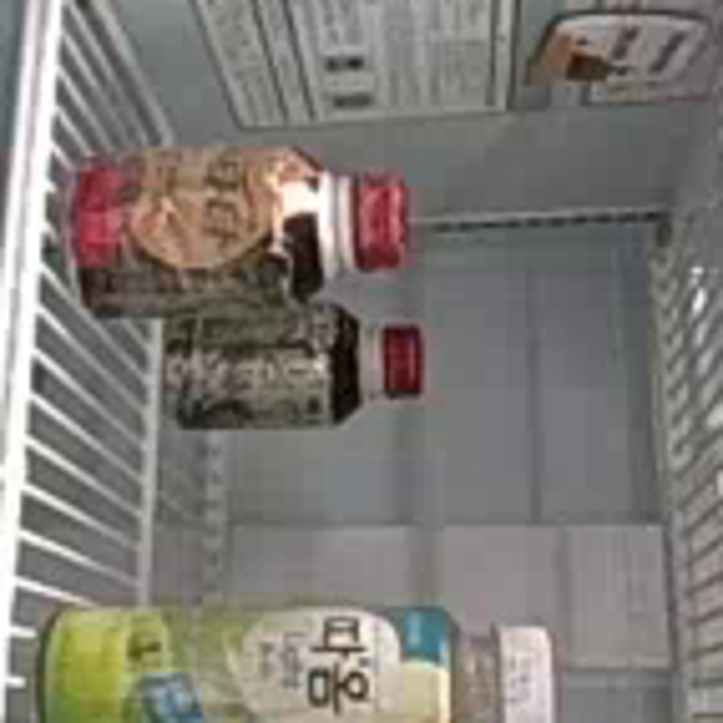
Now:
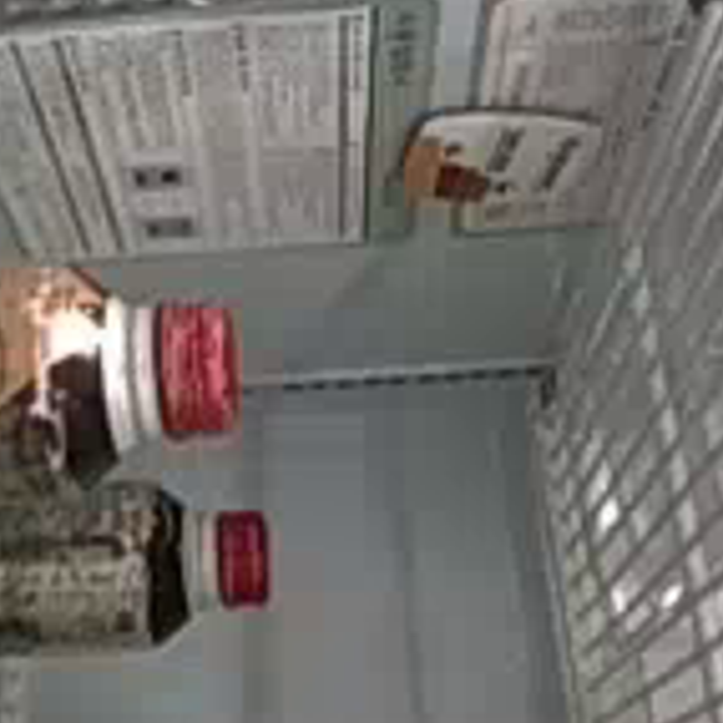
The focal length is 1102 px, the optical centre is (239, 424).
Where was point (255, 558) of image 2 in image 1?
[412, 360]
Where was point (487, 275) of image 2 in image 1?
[611, 137]
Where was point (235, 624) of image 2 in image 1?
[393, 414]
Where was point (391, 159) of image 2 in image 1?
[532, 49]
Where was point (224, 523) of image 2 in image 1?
[389, 333]
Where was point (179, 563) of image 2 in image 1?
[355, 363]
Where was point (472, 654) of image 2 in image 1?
[583, 449]
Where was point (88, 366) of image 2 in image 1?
[309, 220]
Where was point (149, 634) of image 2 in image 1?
[331, 416]
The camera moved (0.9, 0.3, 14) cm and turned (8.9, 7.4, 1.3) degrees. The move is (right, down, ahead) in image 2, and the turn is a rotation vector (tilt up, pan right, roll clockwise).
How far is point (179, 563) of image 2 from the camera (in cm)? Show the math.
Same point in image 1: (355, 363)
Lens distortion: small
Corrected for the turn = (355, 363) rotated by (-8.9, -7.4, -1.3) degrees = (213, 534)
Shift in x = 213 - 179 = 34 px
Pixels from centre = 213 - 239 = -26 px
Depth = (focal length * move right - pixels from centre * move ahead) / shift = (1102 * 0.9 - (-26) * 14) / 34 = (991.8 - (-364)) / 34 = 1355.8 / 34 = 39.9 cm
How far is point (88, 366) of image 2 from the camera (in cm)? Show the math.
Same point in image 1: (309, 220)
Lens distortion: small
Corrected for the turn = (309, 220) rotated by (-8.9, -7.4, -1.3) degrees = (164, 394)
Shift in x = 164 - 88 = 76 px
Pixels from centre = 164 - 239 = -75 px
Depth = (focal length * move right - pixels from centre * move ahead) / shift = (1102 * 0.9 - (-75) * 14) / 76 = (991.8 - (-1050)) / 76 = 2041.8 / 76 = 26.9 cm
